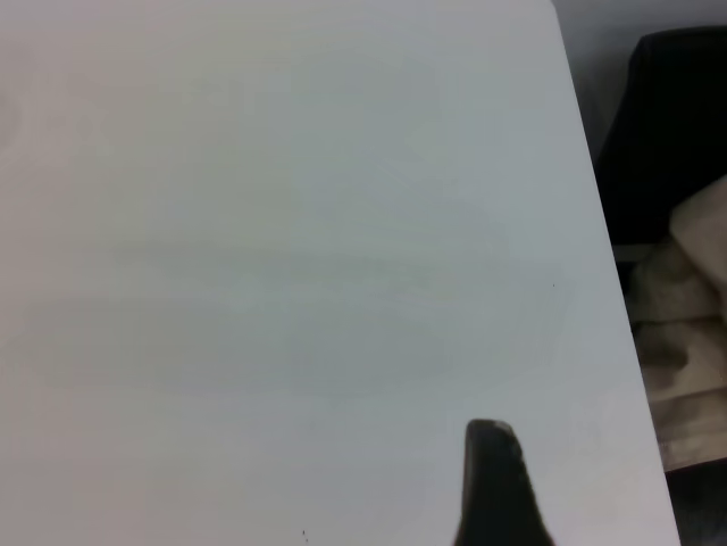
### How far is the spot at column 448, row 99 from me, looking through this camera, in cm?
60.4 centimetres.

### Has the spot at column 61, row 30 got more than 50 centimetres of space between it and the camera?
Yes.

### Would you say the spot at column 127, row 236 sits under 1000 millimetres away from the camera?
Yes.

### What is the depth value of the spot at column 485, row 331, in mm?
493 millimetres.

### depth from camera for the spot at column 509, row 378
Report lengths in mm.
477 millimetres.

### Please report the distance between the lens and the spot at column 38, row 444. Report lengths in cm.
41.7 centimetres.

